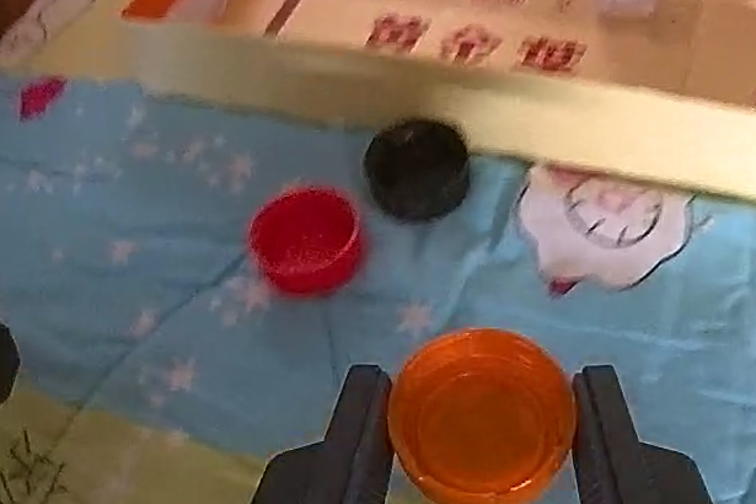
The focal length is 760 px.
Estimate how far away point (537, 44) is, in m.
0.25
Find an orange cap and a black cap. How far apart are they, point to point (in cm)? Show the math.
Orange cap: pixel (484, 412), depth ≈ 12.1 cm
Black cap: pixel (416, 162), depth ≈ 21.1 cm
Offset in the image plane ≈ 4.8 cm
Depth offset = 21.1 - 12.1 = 9.0 cm
Total distance = √(offset in the image plane² + depth offset²) = √(4.8² + 9.0²) = 10.2 cm
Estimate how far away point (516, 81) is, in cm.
19.9
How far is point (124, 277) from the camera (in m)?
0.20
